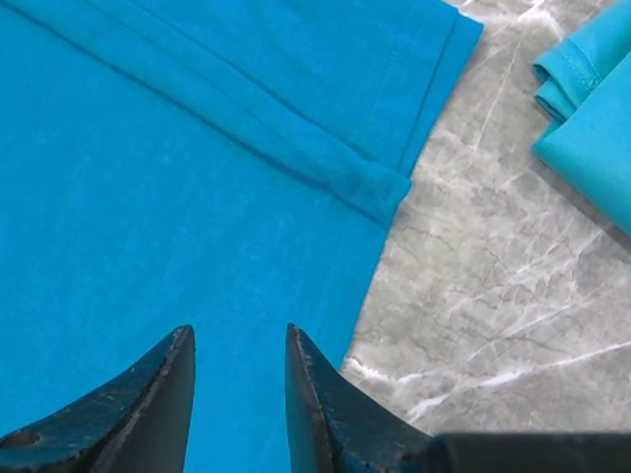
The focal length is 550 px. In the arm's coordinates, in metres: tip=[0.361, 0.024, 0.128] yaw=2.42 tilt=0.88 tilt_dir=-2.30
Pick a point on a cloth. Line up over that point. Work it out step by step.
Cloth: at (617, 80)
Spot straight below the gripper: (247, 311)
Gap right in the picture ≈ 0.164 m
Gap up in the picture ≈ 0.103 m
Picture right, in the arm's axes = (cos(yaw), sin(yaw)) = (cos(2.42), sin(2.42)) = (-0.751, 0.661)
Picture up, in the arm's axes = (-sin(yaw), cos(yaw)) = (-0.661, -0.751)
Move = gap right × picture right + gap up × picture up = 0.164 × (-0.751, 0.661) + 0.103 × (-0.661, -0.751) = (-0.191, 0.031) m
New position = tip + move = (0.361, 0.024) + (-0.191, 0.031) = (0.170, 0.055) m
Distance to move = √((-0.191)² + 0.031²) = 0.193 m
Lined up already (within 0.02 m)? 0.193 ≥ 0.02, so no
